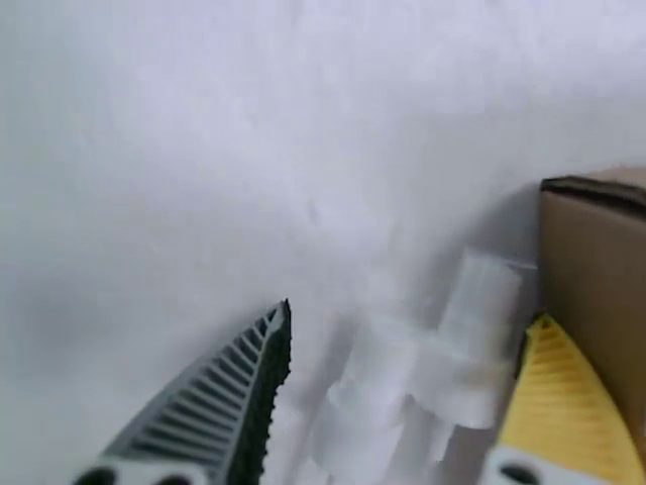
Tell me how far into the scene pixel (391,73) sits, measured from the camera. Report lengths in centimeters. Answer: roughly 11.2 centimeters
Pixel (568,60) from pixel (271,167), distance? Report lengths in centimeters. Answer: roughly 7.7 centimeters
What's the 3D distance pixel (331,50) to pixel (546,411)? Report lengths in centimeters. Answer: roughly 9.1 centimeters
